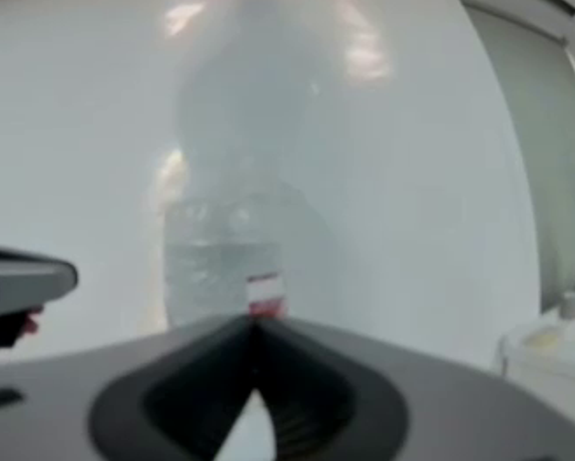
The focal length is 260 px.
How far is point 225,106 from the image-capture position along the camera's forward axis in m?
0.712

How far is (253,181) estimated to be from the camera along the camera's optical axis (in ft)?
1.537

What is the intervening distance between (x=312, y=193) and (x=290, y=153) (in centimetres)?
13.3

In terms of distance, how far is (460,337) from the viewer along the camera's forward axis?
0.779 metres

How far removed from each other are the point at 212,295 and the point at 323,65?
2.536 feet

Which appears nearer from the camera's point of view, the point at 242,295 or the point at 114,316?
the point at 242,295

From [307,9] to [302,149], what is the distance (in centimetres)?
58.4

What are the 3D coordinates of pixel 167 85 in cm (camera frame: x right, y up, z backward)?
(-37.3, 45.2, -69.0)

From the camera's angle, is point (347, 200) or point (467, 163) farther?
point (467, 163)

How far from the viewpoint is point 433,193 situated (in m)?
0.791

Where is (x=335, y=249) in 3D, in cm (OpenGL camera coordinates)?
(13.3, -5.4, -73.4)

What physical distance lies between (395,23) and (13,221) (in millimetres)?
1574

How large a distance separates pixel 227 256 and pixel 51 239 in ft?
2.031

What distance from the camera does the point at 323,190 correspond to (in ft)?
2.425

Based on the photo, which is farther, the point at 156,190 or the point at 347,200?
the point at 347,200

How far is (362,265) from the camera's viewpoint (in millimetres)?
743

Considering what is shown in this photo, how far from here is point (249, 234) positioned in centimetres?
46.0

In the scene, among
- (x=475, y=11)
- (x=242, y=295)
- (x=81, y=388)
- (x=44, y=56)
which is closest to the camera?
(x=81, y=388)

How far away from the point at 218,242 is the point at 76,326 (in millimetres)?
579

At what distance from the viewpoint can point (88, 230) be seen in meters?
0.635

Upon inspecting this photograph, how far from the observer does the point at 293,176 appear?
0.729 m

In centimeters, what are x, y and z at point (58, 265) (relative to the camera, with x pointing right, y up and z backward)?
(-16.1, -3.1, -15.0)

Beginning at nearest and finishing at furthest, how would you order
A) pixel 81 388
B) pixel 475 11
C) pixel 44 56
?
pixel 81 388 → pixel 44 56 → pixel 475 11
